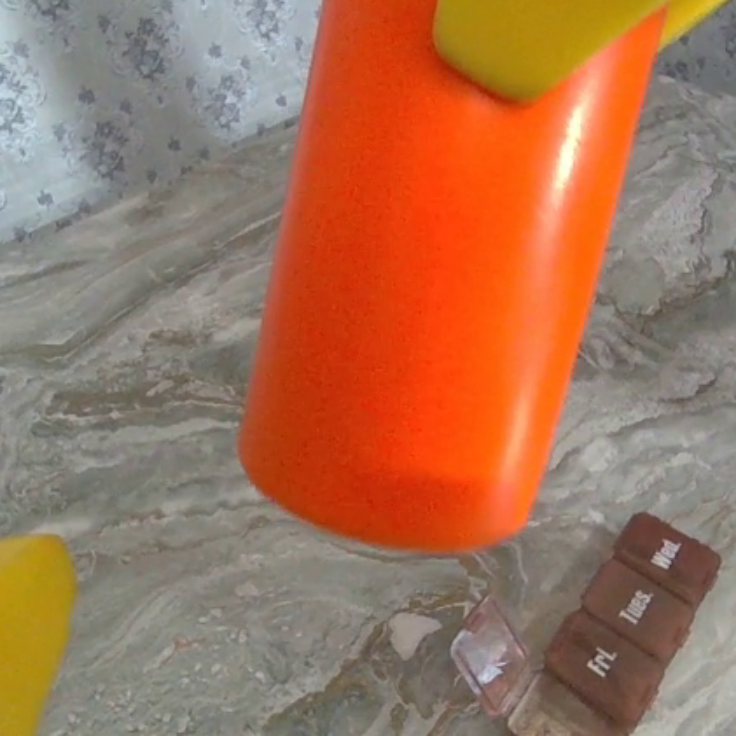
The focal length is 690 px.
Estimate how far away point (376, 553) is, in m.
0.32
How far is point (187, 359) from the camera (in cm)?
42.0
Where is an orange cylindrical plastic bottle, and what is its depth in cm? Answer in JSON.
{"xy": [448, 215], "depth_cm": 9.3}
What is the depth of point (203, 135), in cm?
61.1
